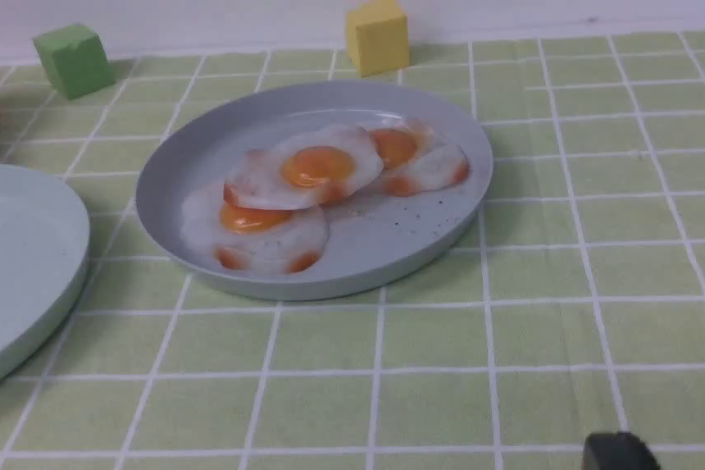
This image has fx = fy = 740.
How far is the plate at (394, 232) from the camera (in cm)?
38.2
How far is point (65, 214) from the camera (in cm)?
39.2
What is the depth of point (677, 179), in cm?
39.4
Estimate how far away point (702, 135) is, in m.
0.42
